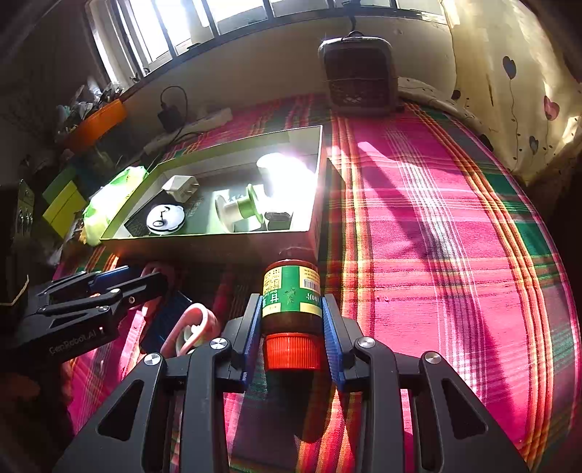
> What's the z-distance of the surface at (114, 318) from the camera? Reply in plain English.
Roughly 0.09 m from the viewpoint.
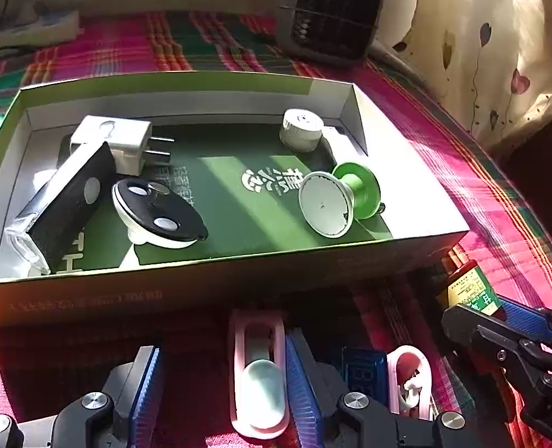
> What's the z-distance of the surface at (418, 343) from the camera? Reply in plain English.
Roughly 0.15 m from the viewpoint.
